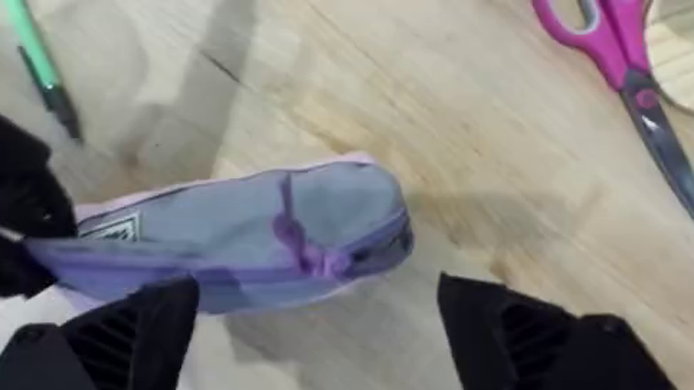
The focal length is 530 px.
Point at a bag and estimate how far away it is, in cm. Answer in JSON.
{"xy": [284, 232], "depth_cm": 25.0}
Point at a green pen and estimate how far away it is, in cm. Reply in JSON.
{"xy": [35, 52], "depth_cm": 33.2}
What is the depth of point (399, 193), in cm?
27.1
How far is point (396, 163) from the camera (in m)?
0.345
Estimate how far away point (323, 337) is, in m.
0.354
